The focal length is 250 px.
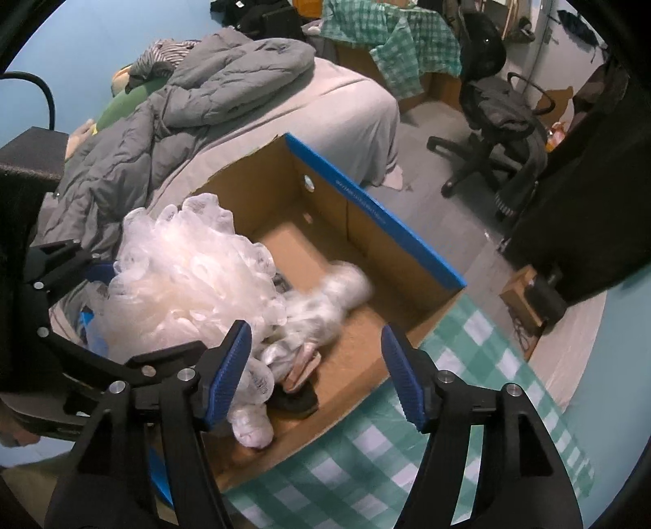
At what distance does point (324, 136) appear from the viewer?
76.8 cm

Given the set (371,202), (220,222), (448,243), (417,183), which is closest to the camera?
(220,222)

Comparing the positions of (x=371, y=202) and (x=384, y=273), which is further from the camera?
(x=384, y=273)

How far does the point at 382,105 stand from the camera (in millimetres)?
825

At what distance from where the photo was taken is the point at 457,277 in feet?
0.518

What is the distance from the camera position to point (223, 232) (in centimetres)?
15.7

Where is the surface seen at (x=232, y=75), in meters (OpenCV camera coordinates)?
(-0.288, -0.661, 0.667)

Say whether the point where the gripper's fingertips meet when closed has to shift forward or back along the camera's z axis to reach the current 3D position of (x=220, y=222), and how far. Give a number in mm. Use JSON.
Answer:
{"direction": "forward", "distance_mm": 30}

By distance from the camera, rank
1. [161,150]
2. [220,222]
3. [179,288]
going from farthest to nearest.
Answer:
[161,150] → [220,222] → [179,288]

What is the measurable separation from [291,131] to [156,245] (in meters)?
0.739

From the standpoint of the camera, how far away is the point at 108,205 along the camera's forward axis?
1.835 ft

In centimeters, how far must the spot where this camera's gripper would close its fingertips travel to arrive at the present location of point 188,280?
7.7

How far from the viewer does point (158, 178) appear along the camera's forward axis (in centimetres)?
69.5

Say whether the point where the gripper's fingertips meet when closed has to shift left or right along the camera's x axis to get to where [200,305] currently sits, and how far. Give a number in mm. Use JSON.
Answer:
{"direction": "left", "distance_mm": 65}

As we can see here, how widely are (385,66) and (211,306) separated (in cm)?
142.1

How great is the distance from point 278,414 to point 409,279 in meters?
0.192

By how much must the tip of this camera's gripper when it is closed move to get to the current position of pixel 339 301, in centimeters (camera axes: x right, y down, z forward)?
(2.3, -0.1, 10.6)

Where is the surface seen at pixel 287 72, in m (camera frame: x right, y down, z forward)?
(-0.097, -0.689, 0.714)

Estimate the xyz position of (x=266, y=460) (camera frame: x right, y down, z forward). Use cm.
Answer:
(-3.7, 15.3, 14.8)

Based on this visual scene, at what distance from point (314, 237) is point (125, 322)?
0.231 metres

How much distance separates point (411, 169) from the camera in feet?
3.884

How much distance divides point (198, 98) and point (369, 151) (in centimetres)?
69.2

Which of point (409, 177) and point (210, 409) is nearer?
point (210, 409)

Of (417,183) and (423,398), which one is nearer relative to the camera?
(423,398)

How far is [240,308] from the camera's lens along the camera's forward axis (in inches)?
5.46

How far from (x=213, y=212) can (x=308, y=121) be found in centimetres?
74.3

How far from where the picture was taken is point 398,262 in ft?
0.717
